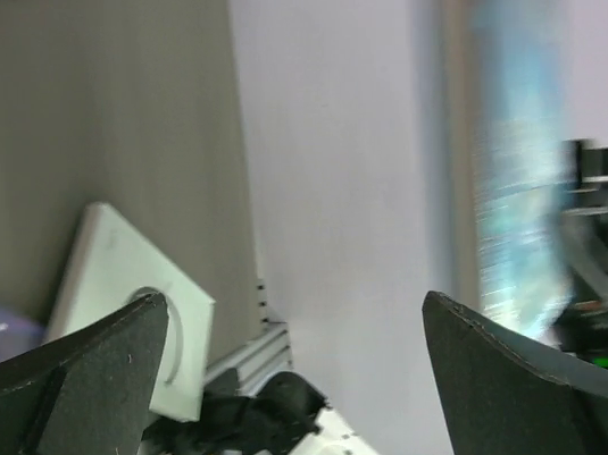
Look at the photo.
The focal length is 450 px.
Along the viewing direction, how far away is the surface at (517, 55), in centimetres? Format: JSON
Answer: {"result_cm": 67.5}
How far is the surface at (58, 286) to the surface at (396, 60), in centimetres? Format: JSON
Answer: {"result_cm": 60.0}
Please determine whether the surface at (147, 179) is closer to the camera than the surface at (326, 323). Format: JSON
Answer: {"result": true}
Is it the case that the surface at (58, 286) is closer to the camera than the surface at (500, 31)? Format: JSON
Answer: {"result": true}
Quick one: depth of the surface at (410, 171), in centimetres? Format: JSON
Answer: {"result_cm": 73.3}
